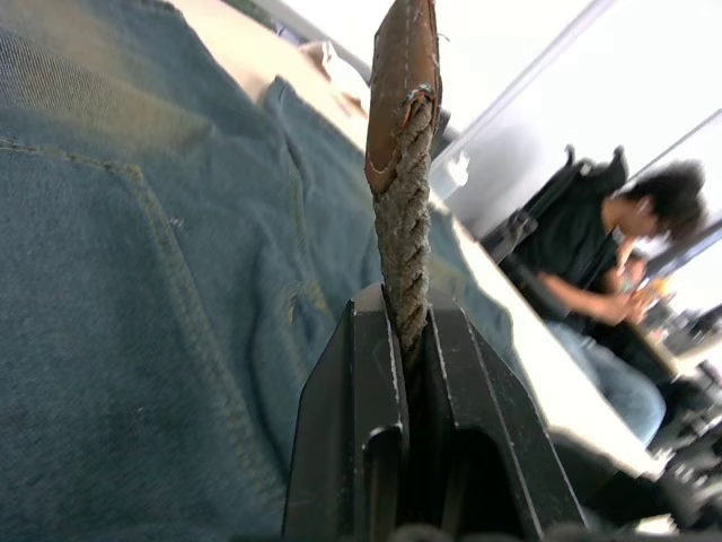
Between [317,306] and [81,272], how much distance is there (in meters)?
0.11

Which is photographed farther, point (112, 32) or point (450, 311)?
point (112, 32)

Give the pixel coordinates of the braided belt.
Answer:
[405, 226]

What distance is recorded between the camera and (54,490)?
0.12 metres

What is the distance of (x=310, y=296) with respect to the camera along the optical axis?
0.24 metres

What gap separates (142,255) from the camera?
0.610 feet

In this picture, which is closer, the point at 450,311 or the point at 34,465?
the point at 450,311

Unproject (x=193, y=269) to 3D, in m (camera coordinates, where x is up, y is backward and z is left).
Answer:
(0.001, -0.200, 0.076)

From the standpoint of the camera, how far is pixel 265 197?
272mm

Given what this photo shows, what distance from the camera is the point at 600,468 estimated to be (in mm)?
185

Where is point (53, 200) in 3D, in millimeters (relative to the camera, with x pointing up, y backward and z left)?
(27, -171, 120)

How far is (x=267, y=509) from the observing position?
0.15 meters

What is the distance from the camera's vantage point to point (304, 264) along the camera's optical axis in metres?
0.26

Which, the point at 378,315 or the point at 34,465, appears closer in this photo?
the point at 378,315

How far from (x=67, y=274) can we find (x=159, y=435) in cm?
6.6

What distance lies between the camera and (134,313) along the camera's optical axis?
167 millimetres

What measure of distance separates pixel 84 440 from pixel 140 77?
0.742ft
